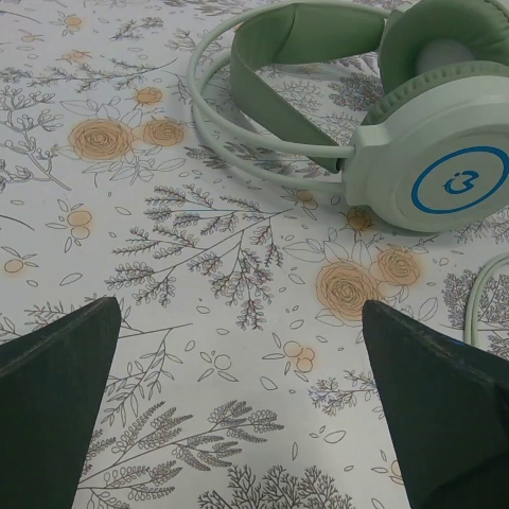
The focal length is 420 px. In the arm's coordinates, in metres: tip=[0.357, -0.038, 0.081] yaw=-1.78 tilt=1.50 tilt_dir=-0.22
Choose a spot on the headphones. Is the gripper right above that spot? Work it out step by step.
Headphones: pixel (454, 143)
Spot straight below the gripper: (217, 371)
Gap right in the picture ≈ 0.105 m
Gap up in the picture ≈ 0.096 m
Picture right, in the arm's axes = (cos(yaw), sin(yaw)) = (cos(-1.78), sin(-1.78)) = (-0.208, -0.978)
Picture up, in the arm's axes = (-sin(yaw), cos(yaw)) = (0.978, -0.208)
Move = gap right × picture right + gap up × picture up = 0.105 × (-0.208, -0.978) + 0.096 × (0.978, -0.208) = (0.072, -0.123) m
Target = tip + move = (0.357, -0.038) + (0.072, -0.123) = (0.429, -0.161) m
Length of the move = √(0.072² + (-0.123)²) = 0.143 m
Lined up (within 0.02 m)? 0.143 ≥ 0.02, so no
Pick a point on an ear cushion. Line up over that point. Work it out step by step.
Ear cushion: pixel (477, 23)
Spot straight below the gripper: (217, 371)
Gap right in the picture ≈ 0.139 m
Gap up in the picture ≈ 0.192 m
Picture right, in the arm's axes = (cos(yaw), sin(yaw)) = (cos(-1.78), sin(-1.78)) = (-0.208, -0.978)
Picture up, in the arm's axes = (-sin(yaw), cos(yaw)) = (0.978, -0.208)
Move = gap right × picture right + gap up × picture up = 0.139 × (-0.208, -0.978) + 0.192 × (0.978, -0.208) = (0.159, -0.176) m
Target = tip + move = (0.357, -0.038) + (0.159, -0.176) = (0.516, -0.214) m
Length of the move = √(0.159² + (-0.176)²) = 0.237 m
Already lined up (within 0.02 m)? 0.237 ≥ 0.02, so no
